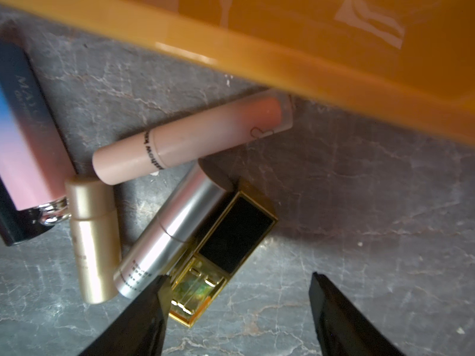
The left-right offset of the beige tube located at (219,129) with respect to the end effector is 0.9 cm to the left.
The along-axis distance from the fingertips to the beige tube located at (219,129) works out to 2.5 cm.
